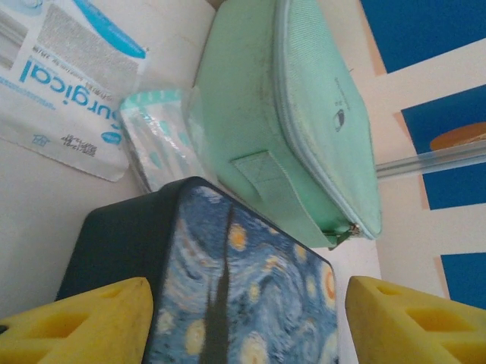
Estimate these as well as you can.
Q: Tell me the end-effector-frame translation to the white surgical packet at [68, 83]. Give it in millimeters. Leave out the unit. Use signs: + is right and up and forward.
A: (-97, 50, 97)
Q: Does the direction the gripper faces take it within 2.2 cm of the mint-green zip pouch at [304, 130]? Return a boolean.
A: false
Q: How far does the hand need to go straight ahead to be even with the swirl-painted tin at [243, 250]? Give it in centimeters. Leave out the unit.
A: 4.5
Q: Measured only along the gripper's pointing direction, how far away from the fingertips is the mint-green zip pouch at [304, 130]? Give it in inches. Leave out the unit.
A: 5.0
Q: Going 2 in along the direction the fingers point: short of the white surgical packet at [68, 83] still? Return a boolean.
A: true
